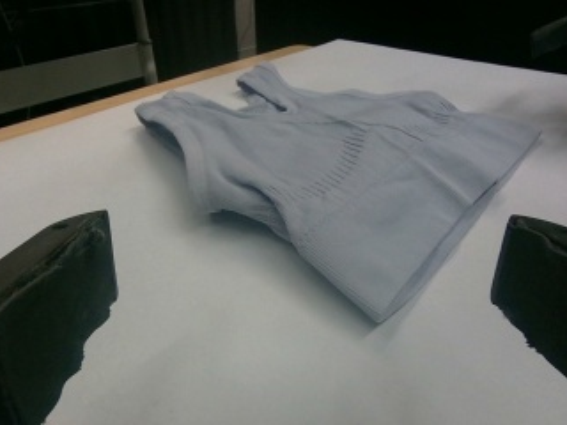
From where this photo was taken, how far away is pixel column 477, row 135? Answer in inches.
Approximately 14.1in.
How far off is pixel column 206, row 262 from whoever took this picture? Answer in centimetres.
That's 23.7cm.
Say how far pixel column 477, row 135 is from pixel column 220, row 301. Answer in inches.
roughly 11.2in
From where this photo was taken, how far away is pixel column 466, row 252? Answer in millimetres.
246mm from the camera.
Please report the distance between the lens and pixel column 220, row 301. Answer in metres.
0.211m, roughly.
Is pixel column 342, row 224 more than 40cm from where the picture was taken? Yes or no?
no
